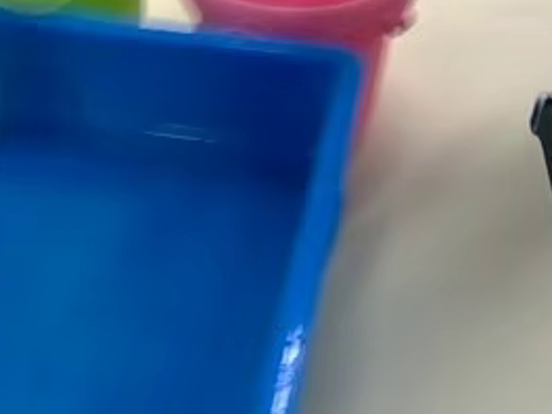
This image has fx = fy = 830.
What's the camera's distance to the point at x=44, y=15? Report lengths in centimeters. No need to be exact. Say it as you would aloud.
thirty-five centimetres
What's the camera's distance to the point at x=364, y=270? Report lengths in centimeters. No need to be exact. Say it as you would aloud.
thirty-five centimetres
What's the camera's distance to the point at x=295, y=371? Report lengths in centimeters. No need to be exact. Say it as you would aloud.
twenty-two centimetres
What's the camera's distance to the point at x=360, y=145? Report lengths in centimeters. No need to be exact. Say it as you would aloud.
forty-one centimetres
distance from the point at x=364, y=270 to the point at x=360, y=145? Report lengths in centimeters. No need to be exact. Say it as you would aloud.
nine centimetres
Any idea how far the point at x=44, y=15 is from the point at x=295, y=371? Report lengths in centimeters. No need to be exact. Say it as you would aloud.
twenty-one centimetres
